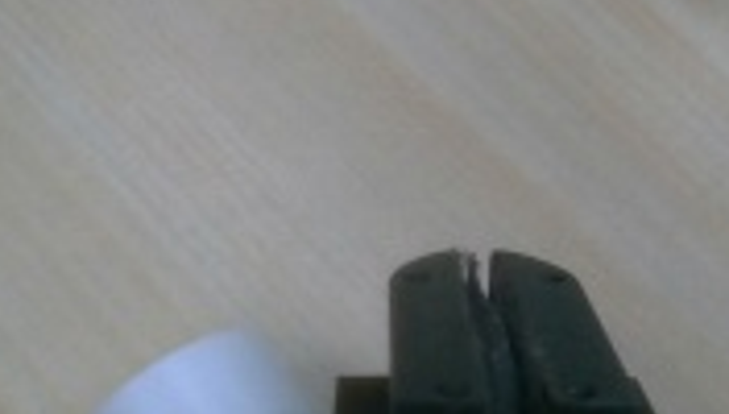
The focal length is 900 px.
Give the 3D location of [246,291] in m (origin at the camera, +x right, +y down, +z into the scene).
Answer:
(-0.018, 0.013, 0.137)

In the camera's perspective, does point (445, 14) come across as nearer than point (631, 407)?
No

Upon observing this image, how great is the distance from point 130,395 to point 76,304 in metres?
0.022

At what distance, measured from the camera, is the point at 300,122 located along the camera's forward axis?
0.151 meters

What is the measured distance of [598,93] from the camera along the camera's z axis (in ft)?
0.513

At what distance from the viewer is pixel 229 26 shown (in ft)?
0.521

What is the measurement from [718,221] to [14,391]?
0.368 feet

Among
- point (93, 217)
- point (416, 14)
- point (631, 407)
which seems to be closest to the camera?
point (631, 407)

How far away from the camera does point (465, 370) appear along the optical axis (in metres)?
0.080

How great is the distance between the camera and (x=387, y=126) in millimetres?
151

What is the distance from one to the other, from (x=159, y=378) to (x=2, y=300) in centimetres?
3.2

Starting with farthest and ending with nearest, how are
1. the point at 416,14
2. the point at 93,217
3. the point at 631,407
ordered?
1. the point at 416,14
2. the point at 93,217
3. the point at 631,407

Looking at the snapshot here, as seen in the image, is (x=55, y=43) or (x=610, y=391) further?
(x=55, y=43)

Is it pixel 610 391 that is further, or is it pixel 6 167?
pixel 6 167

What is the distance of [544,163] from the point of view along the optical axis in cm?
14.9

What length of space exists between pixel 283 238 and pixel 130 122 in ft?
0.108

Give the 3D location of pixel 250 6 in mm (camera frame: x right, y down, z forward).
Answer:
(-20, -35, 161)

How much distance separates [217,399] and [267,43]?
0.236ft

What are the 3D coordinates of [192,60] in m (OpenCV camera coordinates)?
(-0.029, -0.025, 0.155)

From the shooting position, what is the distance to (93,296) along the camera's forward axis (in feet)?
0.445

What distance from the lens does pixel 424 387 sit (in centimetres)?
7.7

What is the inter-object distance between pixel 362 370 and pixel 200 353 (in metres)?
0.025

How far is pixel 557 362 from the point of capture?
7.9 cm
